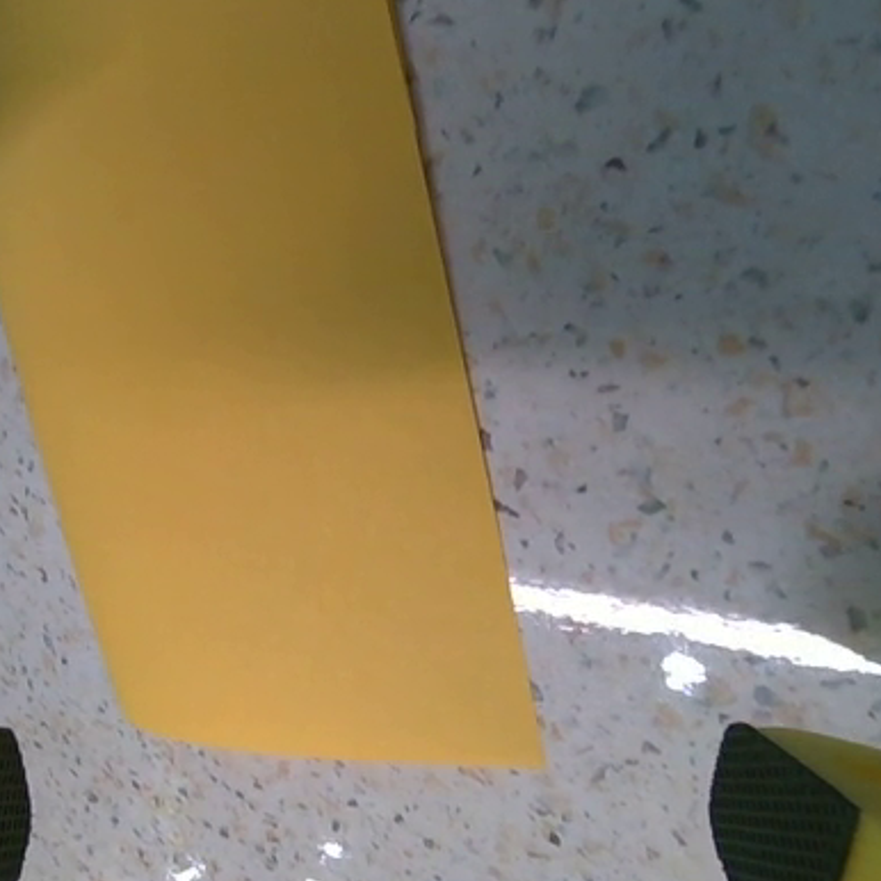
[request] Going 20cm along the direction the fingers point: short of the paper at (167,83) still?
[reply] no
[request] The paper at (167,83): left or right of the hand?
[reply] left
